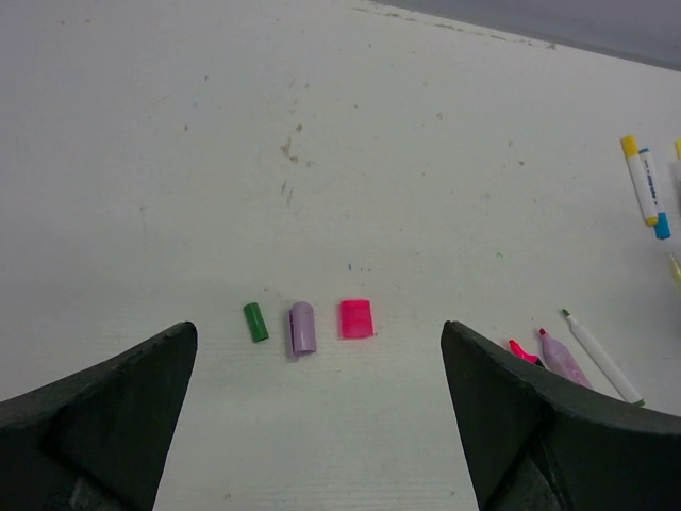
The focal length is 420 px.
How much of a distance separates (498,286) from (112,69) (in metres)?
0.42

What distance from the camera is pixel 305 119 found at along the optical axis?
418 millimetres

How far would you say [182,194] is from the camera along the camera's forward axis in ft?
1.18

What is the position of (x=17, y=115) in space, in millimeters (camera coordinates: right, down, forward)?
(-278, -121, 347)

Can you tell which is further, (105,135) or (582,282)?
(582,282)

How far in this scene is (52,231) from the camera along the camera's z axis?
32.2 cm

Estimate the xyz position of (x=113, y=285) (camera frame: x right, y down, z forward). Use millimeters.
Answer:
(-181, 21, 319)

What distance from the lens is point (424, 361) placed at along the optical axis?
0.36 metres

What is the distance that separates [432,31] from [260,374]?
0.45 m

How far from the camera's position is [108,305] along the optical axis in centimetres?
31.3

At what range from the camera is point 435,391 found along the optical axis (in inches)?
13.93

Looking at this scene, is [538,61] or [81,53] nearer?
[81,53]

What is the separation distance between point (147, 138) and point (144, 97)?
4.6 cm

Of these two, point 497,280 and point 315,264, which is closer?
point 315,264

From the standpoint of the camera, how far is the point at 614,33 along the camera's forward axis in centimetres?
59.4

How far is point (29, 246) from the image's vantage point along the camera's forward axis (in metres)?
0.31

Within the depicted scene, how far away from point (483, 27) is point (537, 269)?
33.8 centimetres

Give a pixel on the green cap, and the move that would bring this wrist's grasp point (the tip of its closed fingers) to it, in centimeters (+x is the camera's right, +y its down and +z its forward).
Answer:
(255, 320), offset (-6.4, 2.5, 18.2)
